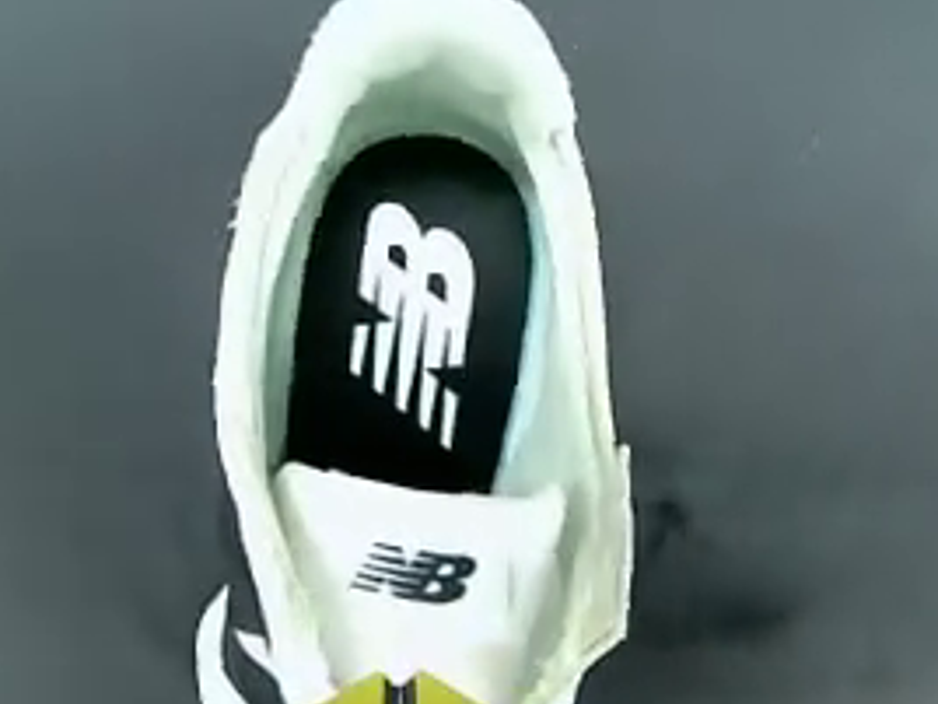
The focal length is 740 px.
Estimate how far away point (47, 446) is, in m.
0.225
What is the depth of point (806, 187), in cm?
23.4
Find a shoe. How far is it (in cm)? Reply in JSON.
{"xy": [425, 464], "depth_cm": 19.1}
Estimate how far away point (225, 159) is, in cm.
22.2
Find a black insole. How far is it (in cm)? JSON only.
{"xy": [414, 278], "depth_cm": 18.3}
